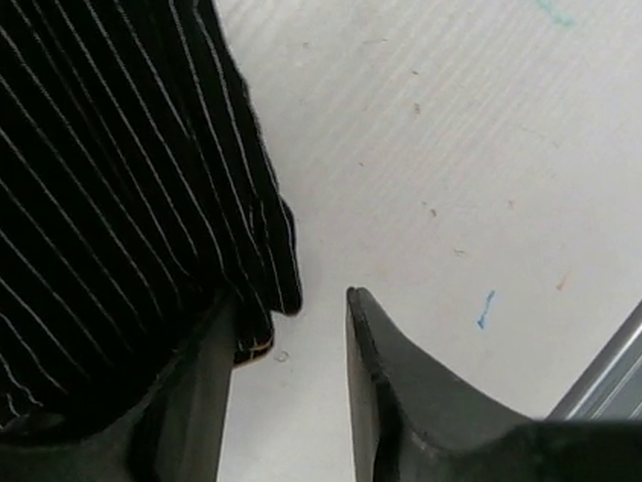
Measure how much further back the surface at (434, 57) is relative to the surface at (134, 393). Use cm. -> 7.8 centimeters
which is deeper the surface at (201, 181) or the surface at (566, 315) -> the surface at (566, 315)
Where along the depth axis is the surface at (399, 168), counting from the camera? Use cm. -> 17.5 centimeters
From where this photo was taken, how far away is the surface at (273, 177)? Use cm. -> 15.7 centimeters
